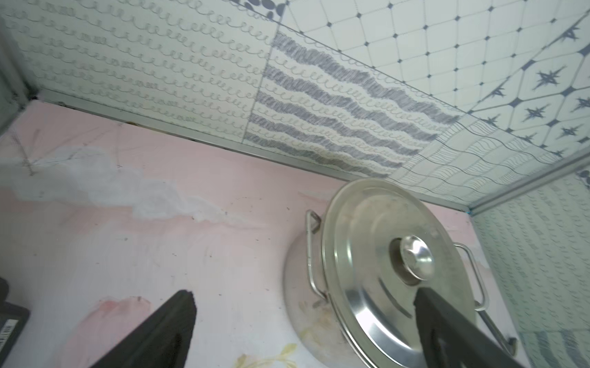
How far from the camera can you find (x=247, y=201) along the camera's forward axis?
474 mm

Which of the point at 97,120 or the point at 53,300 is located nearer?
the point at 53,300

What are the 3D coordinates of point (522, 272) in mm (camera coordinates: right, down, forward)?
(659, 239, 654)

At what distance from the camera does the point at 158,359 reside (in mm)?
80

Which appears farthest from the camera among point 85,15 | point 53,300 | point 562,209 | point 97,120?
point 562,209

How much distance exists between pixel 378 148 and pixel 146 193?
1.612 ft

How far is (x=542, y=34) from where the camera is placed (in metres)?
0.336

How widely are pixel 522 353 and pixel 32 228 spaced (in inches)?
39.31

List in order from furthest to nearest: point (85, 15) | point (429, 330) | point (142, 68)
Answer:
point (142, 68), point (85, 15), point (429, 330)

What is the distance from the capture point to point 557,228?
0.596 metres

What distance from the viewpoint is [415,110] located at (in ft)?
1.515

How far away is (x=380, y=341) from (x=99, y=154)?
505mm

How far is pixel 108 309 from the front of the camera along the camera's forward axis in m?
0.328

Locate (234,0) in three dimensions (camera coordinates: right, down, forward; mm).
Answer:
(-84, -241, 316)

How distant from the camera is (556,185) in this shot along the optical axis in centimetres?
60.9

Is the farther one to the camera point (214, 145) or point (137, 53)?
point (214, 145)

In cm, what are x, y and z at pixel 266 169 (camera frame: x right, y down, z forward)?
(-6.3, -3.3, 53.1)

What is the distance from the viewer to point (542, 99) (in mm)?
432

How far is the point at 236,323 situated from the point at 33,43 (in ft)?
1.728

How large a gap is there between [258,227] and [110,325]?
236 mm

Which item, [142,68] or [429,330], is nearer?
[429,330]

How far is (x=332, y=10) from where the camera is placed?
320 millimetres

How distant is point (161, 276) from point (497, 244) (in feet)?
3.030
